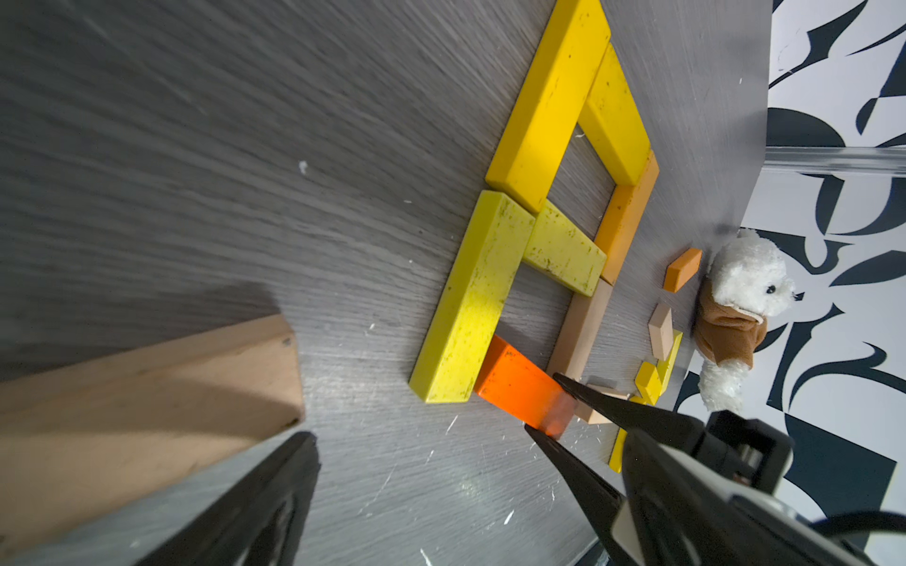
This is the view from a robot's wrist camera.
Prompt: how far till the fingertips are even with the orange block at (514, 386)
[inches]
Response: Close to 2.3 inches.

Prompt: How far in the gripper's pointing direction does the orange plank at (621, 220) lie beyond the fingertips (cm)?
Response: Around 14.7 centimeters to go.

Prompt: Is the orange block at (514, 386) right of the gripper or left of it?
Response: Right, as far as I can tell.

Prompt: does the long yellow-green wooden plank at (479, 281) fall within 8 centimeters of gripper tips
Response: Yes

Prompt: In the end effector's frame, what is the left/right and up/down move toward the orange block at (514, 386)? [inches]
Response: Go 1.1 inches to the right and 1.4 inches down.

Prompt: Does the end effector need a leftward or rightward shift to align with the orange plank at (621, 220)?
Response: Right, that's it.

